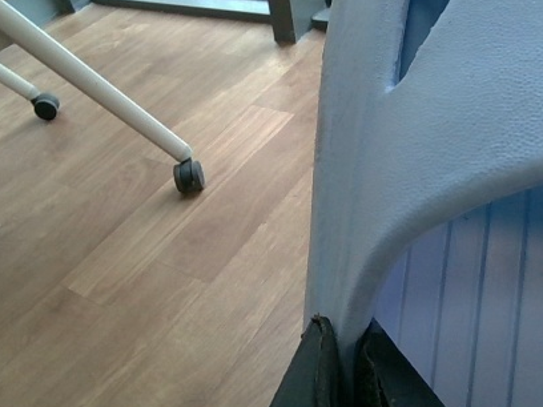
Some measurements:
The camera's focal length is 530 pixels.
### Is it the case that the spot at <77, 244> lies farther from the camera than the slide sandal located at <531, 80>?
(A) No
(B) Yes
B

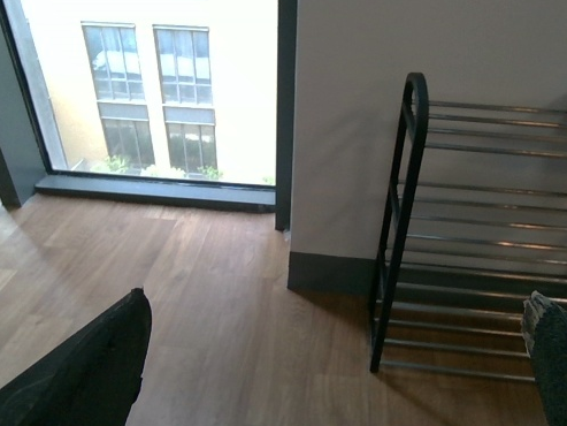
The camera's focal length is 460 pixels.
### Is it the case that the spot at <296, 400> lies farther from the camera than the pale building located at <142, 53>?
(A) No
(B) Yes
A

